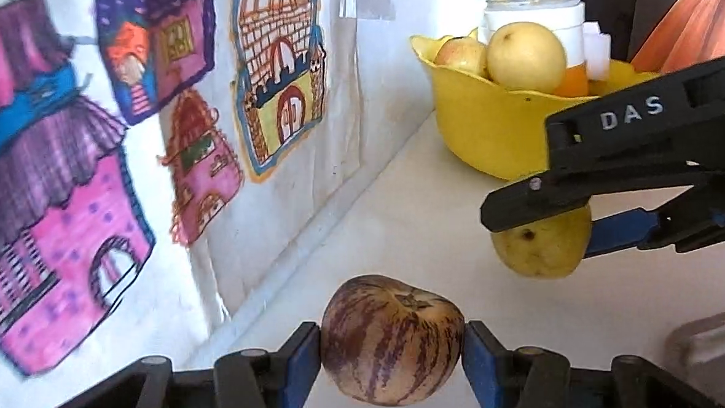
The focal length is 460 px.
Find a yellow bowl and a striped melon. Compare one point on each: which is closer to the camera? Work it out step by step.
Yellow bowl: pixel (490, 127), depth ≈ 32.6 cm
Striped melon: pixel (391, 338), depth ≈ 12.5 cm
Comparison: 12.5 < 32.6
Closer to the camera: striped melon
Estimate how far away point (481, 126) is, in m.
0.332
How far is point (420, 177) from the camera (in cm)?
37.8
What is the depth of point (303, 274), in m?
0.273
